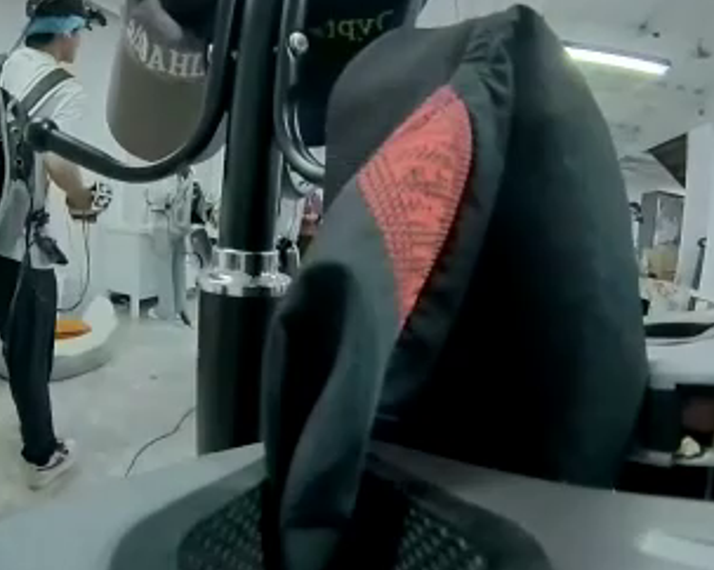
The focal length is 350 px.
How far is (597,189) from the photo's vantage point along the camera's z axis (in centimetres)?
10.5

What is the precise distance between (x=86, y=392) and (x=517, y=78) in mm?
2245

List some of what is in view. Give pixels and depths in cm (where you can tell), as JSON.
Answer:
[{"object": "rack pole", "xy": [248, 142], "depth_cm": 17.1}, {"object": "black cloth", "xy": [472, 260]}]

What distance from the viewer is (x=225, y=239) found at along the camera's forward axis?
0.18 meters

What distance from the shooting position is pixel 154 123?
23.3 cm

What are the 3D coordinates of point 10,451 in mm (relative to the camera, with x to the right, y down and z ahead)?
(-1427, 734, 1021)

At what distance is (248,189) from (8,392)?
226.4 cm

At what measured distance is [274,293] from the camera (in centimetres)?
18.8

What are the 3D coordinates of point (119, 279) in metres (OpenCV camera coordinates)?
(-2.104, -0.035, 2.749)

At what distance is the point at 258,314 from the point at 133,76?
0.21m

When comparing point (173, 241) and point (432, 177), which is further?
point (173, 241)

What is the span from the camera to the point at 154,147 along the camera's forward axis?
246 mm

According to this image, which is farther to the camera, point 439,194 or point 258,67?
point 258,67

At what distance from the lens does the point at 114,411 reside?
1516 mm

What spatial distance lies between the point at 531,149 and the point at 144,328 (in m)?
3.15

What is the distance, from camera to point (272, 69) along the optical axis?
163 mm

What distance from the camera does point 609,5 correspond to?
201.0 centimetres

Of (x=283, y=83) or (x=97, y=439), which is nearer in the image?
(x=283, y=83)
